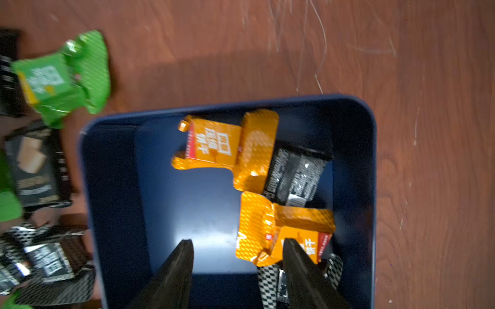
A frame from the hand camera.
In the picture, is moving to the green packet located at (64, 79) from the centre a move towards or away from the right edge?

away from

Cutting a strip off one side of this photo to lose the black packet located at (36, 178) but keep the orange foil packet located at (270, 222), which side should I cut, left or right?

left

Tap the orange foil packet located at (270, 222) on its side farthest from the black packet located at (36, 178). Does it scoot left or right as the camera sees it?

left

